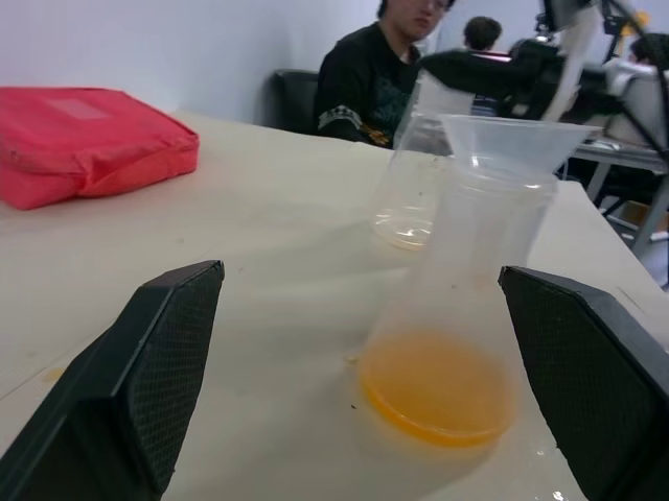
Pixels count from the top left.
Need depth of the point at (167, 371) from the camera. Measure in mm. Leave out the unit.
67
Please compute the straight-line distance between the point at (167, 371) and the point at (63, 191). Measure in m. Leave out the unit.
0.424
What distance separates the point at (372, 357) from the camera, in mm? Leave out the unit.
234
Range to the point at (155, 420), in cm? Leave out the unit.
6.4
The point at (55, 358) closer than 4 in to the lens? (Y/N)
N
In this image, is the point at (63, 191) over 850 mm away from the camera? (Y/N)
N
